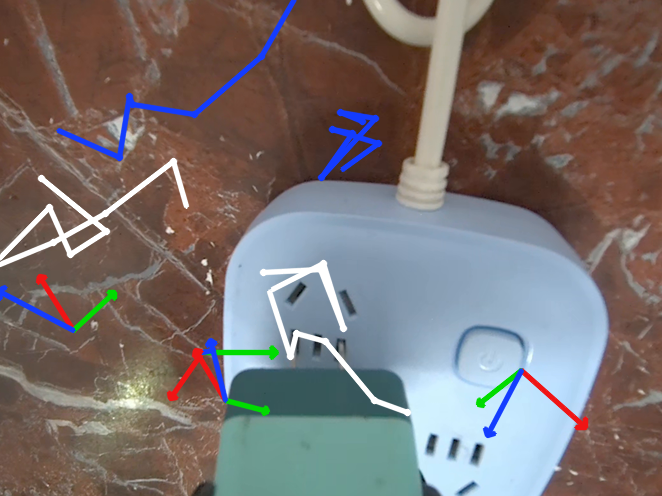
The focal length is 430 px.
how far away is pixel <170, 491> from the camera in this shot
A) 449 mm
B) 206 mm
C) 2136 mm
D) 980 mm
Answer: B
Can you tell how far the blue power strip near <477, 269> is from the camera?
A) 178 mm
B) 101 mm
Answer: B
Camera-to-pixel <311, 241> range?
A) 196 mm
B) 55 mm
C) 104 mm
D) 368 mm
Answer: C
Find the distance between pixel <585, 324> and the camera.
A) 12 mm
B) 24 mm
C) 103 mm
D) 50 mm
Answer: C
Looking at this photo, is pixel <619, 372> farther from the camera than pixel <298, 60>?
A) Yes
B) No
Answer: A
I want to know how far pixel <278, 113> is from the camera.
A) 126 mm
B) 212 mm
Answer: A
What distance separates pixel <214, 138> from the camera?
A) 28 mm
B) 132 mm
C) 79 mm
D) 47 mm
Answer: B
